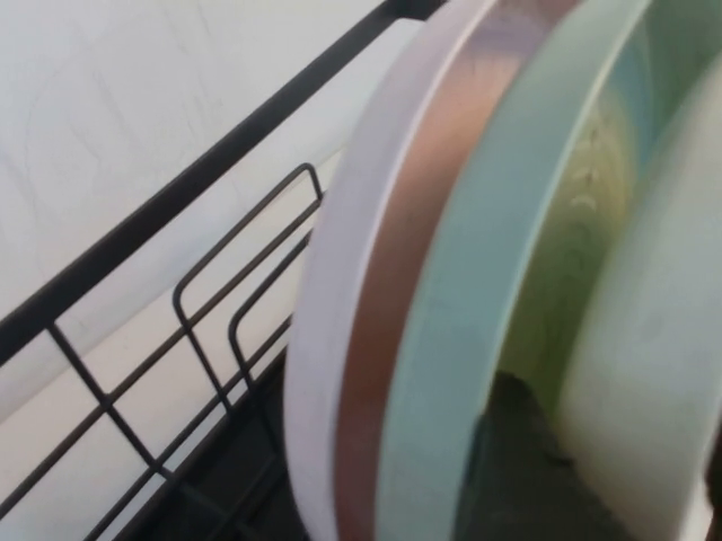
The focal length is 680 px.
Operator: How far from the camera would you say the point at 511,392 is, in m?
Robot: 0.10m
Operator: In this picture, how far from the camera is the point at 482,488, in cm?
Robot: 8cm
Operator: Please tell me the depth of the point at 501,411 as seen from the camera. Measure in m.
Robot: 0.09m
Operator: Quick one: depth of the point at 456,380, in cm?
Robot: 9cm
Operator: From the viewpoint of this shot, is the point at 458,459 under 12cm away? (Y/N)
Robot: Y
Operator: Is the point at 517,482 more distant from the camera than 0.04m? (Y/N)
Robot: Y
